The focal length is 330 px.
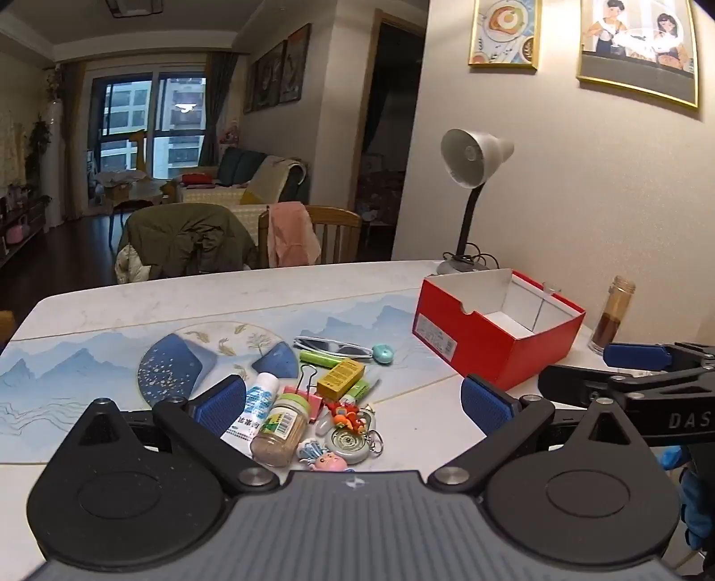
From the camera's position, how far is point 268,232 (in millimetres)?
1272

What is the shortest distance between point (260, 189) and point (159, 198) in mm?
1401

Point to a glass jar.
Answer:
(615, 313)

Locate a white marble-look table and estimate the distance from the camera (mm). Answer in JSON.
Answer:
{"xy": [134, 304], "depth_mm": 562}

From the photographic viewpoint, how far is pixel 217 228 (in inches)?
49.82

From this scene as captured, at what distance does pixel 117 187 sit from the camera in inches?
100.47

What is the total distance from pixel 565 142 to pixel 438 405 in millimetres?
849

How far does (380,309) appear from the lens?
0.69 metres

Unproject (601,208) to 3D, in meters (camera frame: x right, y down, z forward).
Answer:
(0.678, -0.245, 0.713)

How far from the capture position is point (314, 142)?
2.15 metres

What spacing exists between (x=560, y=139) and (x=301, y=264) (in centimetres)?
109.2

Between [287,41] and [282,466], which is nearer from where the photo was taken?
[282,466]

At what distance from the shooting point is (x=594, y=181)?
71.3cm

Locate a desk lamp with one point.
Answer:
(469, 197)

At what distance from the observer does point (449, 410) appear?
43.8 cm

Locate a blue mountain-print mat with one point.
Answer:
(67, 371)

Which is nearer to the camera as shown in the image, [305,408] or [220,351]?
[305,408]

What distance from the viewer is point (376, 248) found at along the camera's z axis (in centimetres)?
351.8

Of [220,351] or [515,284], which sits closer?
[220,351]

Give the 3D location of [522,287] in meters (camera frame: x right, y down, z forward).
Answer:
(0.375, -0.023, 0.684)

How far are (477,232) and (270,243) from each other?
31.14 inches

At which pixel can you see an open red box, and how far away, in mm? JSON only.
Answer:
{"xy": [496, 331], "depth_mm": 443}
